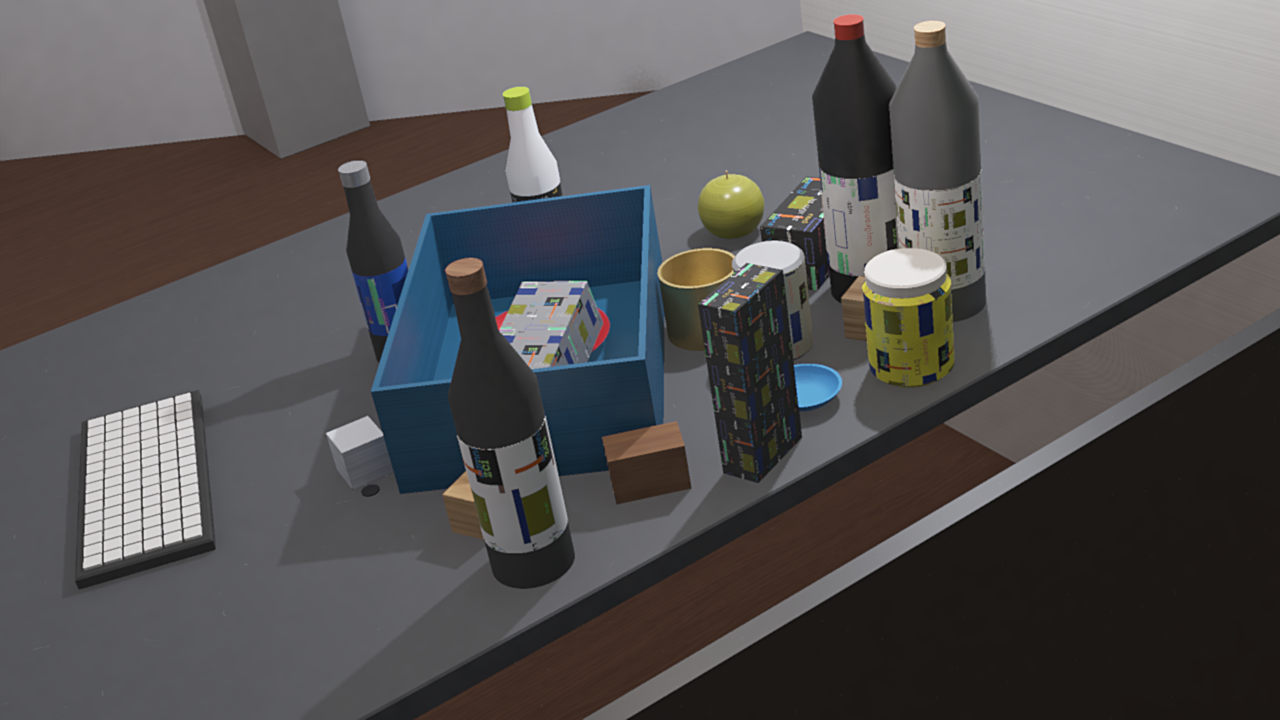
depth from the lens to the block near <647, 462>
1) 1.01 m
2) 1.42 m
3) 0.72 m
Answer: 2
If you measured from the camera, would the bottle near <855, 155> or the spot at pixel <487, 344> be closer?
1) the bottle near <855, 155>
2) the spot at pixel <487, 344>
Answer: 2
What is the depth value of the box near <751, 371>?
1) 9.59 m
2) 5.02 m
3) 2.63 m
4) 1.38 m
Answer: 4
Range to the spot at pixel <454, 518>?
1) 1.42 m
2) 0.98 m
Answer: 1
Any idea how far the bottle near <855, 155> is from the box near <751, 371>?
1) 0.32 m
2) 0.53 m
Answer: 1
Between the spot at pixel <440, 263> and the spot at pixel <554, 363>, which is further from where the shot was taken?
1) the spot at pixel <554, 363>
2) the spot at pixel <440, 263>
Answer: 2
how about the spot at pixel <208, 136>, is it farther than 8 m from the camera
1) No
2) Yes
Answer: 1
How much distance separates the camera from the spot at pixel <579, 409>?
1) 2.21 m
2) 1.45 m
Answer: 2
